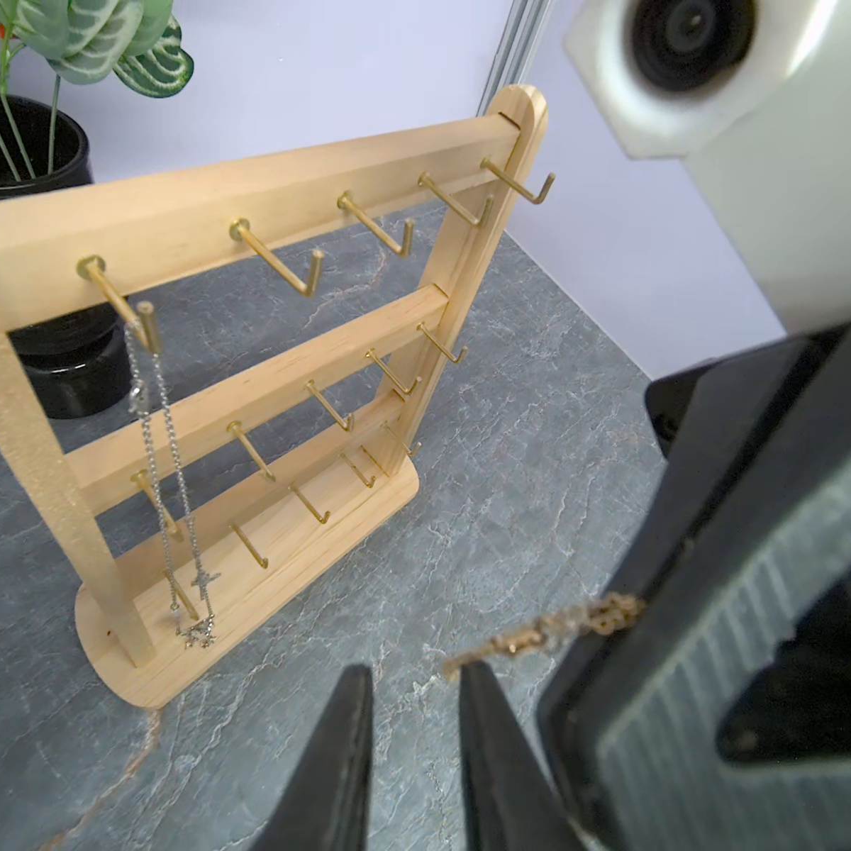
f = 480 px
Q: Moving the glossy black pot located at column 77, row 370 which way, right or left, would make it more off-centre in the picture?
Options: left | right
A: left
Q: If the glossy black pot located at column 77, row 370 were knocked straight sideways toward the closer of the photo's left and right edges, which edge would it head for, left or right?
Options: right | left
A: left
